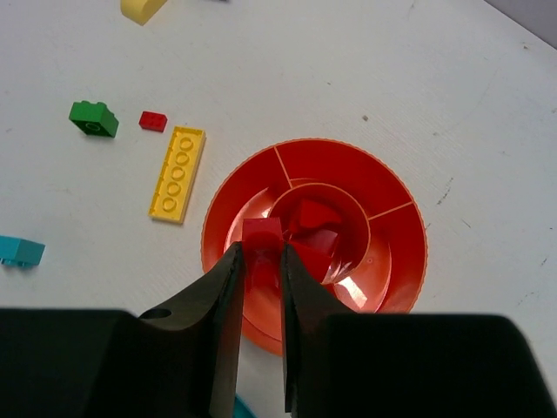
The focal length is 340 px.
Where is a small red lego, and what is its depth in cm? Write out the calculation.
Position in the image: (151, 121)
Edge pixels: (140, 119), (165, 124)
Span in the image = √((165 - 140)² + (124 - 119)²) = 25 px
True span ≈ 2.7 cm
Depth = focal length · true span / span in the image = 340 · 2.7 / 25 = 36.7 cm
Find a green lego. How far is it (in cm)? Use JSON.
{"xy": [91, 117], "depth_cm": 32.5}
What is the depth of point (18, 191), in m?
0.338
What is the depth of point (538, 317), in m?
0.298
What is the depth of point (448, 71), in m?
0.370
